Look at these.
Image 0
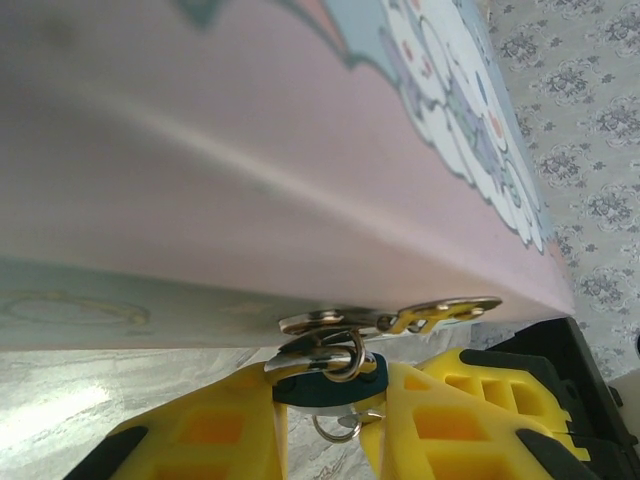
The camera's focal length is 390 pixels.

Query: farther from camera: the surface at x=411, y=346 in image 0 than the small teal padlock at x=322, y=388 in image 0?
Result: Yes
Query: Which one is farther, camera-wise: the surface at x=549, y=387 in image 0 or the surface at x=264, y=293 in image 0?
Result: The surface at x=549, y=387 in image 0
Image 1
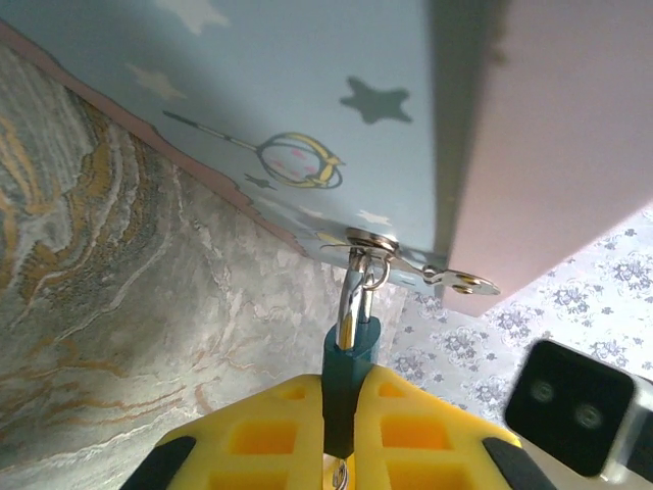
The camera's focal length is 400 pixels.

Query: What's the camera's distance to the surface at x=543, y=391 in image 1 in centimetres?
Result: 16.1 centimetres
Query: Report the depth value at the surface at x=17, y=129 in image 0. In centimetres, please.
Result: 2.8 centimetres
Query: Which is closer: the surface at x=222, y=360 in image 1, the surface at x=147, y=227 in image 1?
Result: The surface at x=147, y=227 in image 1
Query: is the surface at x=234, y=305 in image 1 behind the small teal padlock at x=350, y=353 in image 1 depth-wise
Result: Yes
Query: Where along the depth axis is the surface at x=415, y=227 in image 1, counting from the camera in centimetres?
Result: 7.3 centimetres
